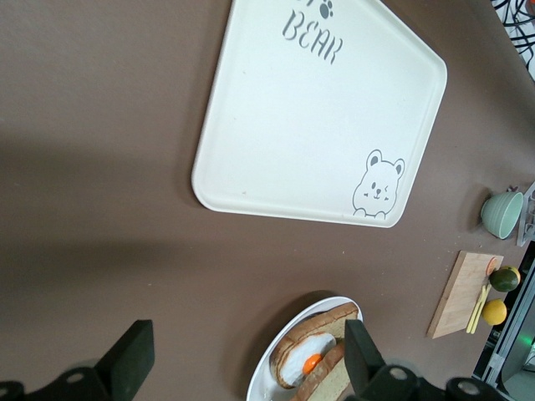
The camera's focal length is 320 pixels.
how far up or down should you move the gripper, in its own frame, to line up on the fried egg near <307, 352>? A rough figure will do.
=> The gripper's vertical error to the fried egg near <307, 352>, expressed in its own frame, is 0.16 m down.
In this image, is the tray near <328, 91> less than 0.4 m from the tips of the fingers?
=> yes
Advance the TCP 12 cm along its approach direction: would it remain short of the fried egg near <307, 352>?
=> yes
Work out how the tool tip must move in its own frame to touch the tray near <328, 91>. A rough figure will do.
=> The hand-frame displacement from the fingertips to the tray near <328, 91> is 0.08 m right, 0.17 m up and 0.22 m forward.
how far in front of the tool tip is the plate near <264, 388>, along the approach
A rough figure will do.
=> That'd be 0.26 m.
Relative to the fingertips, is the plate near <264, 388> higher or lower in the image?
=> The plate near <264, 388> is lower in the image.
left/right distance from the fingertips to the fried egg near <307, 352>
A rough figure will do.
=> 0.06 m right to line up with the fried egg near <307, 352>.
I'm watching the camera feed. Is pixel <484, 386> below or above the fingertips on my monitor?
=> In the shot, pixel <484, 386> is below the fingertips.
